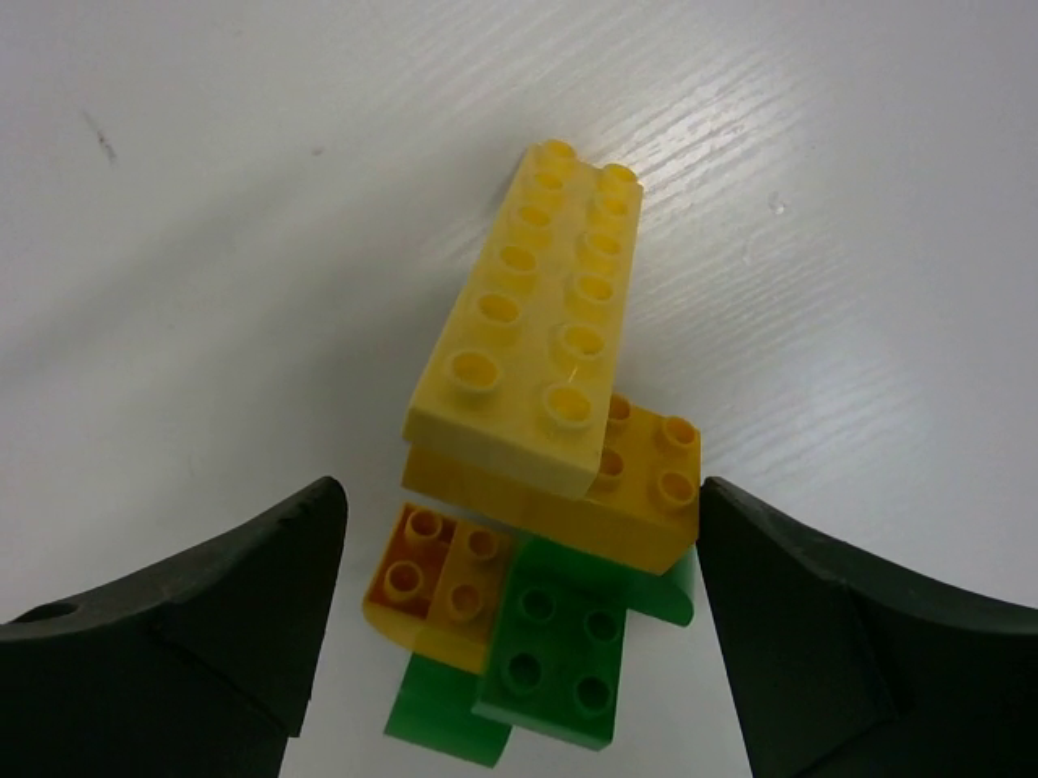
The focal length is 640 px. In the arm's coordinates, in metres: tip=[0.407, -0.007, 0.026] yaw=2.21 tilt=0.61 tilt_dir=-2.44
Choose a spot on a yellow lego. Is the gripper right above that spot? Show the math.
Yellow lego: at (513, 389)
Going straight down, the gripper lands at: (518, 493)
Error right in the image ≈ 0.001 m
Error up in the image ≈ 0.034 m
Image right, in the arm's axes = (cos(yaw), sin(yaw)) = (cos(2.21), sin(2.21)) = (-0.597, 0.803)
Image up, in the arm's axes = (-sin(yaw), cos(yaw)) = (-0.803, -0.597)
Move = error right · image right + error up · image up = 0.001 · (-0.597, 0.803) + 0.034 · (-0.803, -0.597) = (-0.028, -0.019) m
Target = tip + move = (0.407, -0.007) + (-0.028, -0.019) = (0.379, -0.026) m
Length of the move = √((-0.028)² + (-0.019)²) = 0.034 m
Lined up (within 0.02 m)? 0.034 ≥ 0.02, so no
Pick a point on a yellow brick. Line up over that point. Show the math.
Yellow brick: at (636, 519)
Going straight down, the gripper lands at: (518, 493)
Error right in the image ≈ 0.024 m
Error up in the image ≈ 0.004 m
Image right, in the arm's axes = (cos(yaw), sin(yaw)) = (cos(2.21), sin(2.21)) = (-0.597, 0.803)
Image up, in the arm's axes = (-sin(yaw), cos(yaw)) = (-0.803, -0.597)
Move = error right · image right + error up · image up = 0.024 · (-0.597, 0.803) + 0.004 · (-0.803, -0.597) = (-0.018, 0.017) m
Target = tip + move = (0.407, -0.007) + (-0.018, 0.017) = (0.389, 0.010) m
Length of the move = √((-0.018)² + 0.017²) = 0.025 m
Lined up before moving (within 0.02 m)? 0.025 ≥ 0.02, so no
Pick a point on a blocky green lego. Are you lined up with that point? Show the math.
Blocky green lego: at (430, 717)
Going straight down, the gripper lands at: (518, 493)
Error right in the image ≈ -0.022 m
Error up in the image ≈ -0.056 m
Image right, in the arm's axes = (cos(yaw), sin(yaw)) = (cos(2.21), sin(2.21)) = (-0.597, 0.803)
Image up, in the arm's axes = (-sin(yaw), cos(yaw)) = (-0.803, -0.597)
Move = error right · image right + error up · image up = -0.022 · (-0.597, 0.803) + (-0.056) · (-0.803, -0.597) = (0.058, 0.016) m
Target = tip + move = (0.407, -0.007) + (0.058, 0.016) = (0.465, 0.009) m
Length of the move = √(0.058² + 0.016²) = 0.060 m
Lined up (within 0.02 m)? 0.060 ≥ 0.02, so no
